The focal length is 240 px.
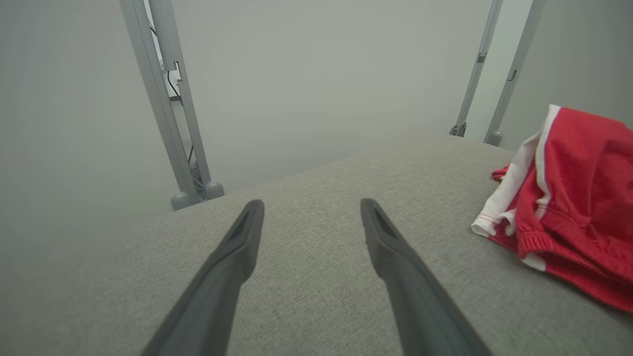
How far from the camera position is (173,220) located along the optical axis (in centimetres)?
28.0

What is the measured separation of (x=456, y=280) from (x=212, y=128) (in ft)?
1.72

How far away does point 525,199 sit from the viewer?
205mm

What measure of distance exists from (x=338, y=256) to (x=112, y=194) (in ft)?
1.64

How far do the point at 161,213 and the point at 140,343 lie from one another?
464 mm

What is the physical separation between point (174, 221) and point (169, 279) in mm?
99

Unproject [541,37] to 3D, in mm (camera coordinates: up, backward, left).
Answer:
(492, -749, -728)

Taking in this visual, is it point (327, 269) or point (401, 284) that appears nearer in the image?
point (401, 284)

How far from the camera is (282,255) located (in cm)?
21.7

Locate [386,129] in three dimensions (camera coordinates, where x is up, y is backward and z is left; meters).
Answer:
(0.196, -0.811, -0.231)

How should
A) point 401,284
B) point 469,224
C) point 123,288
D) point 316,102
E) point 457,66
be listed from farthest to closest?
point 457,66
point 316,102
point 469,224
point 123,288
point 401,284

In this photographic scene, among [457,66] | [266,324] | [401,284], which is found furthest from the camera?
[457,66]

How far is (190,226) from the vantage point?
266 mm

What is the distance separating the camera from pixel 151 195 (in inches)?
20.26

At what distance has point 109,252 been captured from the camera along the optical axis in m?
0.23

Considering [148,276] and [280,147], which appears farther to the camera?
[280,147]

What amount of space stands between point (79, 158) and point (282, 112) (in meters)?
0.41

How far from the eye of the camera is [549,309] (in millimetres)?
170

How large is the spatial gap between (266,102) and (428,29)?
1.758ft

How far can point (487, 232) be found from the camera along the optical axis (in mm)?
232

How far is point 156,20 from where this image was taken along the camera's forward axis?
0.40 meters

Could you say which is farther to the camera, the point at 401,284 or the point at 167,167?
the point at 167,167

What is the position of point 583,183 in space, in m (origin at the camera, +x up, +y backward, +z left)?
(0.004, -0.188, -0.218)
